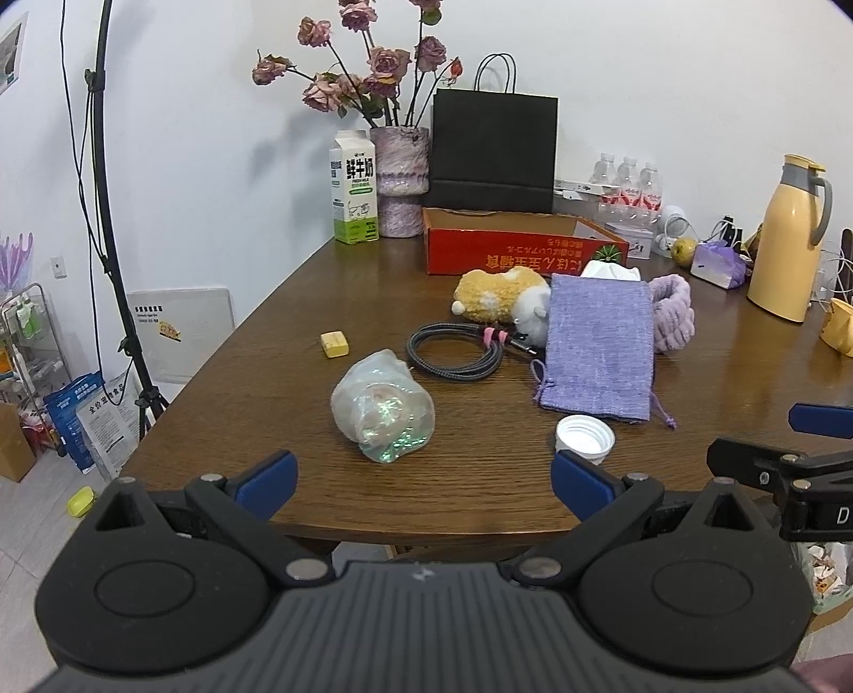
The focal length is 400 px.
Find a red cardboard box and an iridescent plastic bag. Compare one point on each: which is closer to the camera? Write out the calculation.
Red cardboard box: at (463, 241), depth: about 56.5 cm
Iridescent plastic bag: at (380, 408), depth: about 23.2 cm
Depths: 23.2 < 56.5
Closer: iridescent plastic bag
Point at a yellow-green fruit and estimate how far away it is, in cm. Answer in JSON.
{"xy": [682, 251], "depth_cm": 72.6}
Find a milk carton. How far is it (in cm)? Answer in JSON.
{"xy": [353, 152], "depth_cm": 69.6}
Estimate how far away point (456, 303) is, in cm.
42.2
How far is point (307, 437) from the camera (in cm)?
27.4
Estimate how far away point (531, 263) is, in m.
0.583
